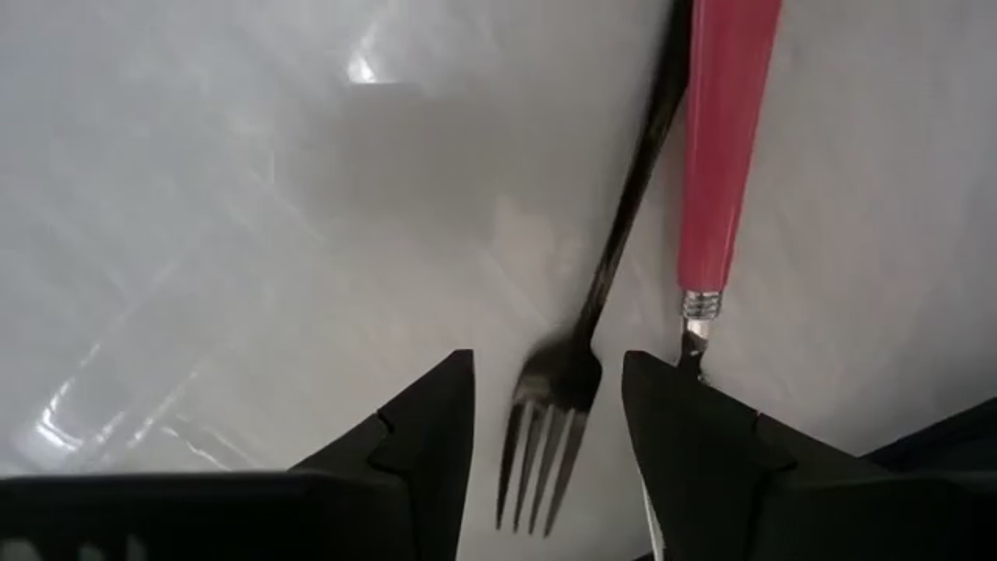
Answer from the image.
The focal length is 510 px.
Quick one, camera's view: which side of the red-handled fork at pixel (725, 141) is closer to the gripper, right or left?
left
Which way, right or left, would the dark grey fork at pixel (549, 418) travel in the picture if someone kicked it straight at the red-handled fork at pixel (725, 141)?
right
